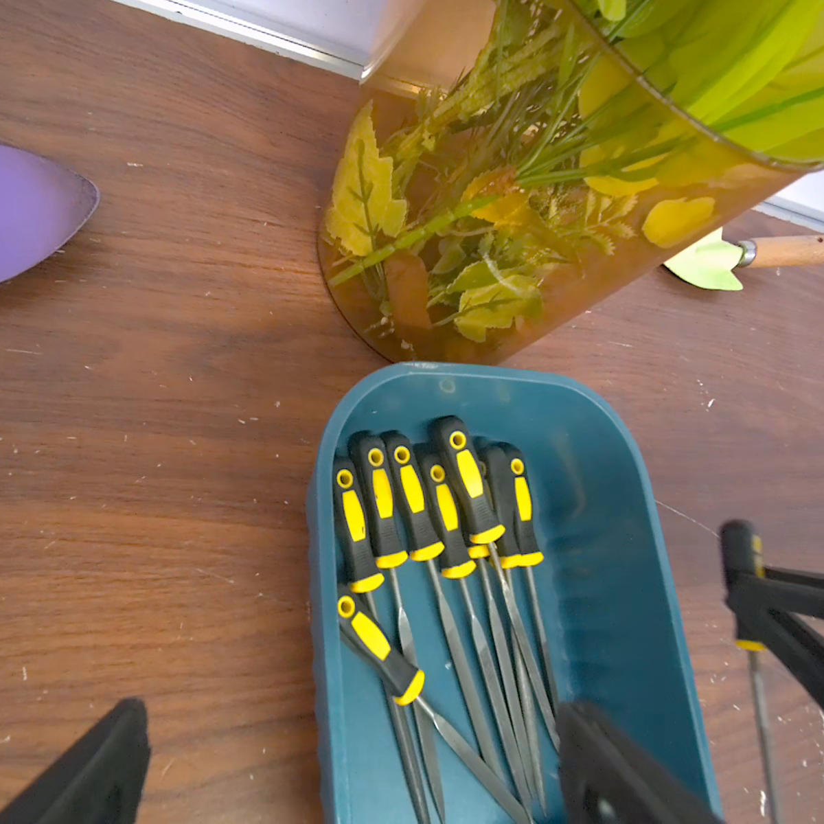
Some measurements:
**Question:** Is the vase sitting left or right of the fingertips?
**Answer:** right

**Question:** Should the gripper go up or down in the onboard camera view so it's aimed squarely at the vase?
**Answer:** up

**Question:** In this picture, how far from the camera is the vase? Report lengths in cm. Just the number.
**Answer:** 17.5

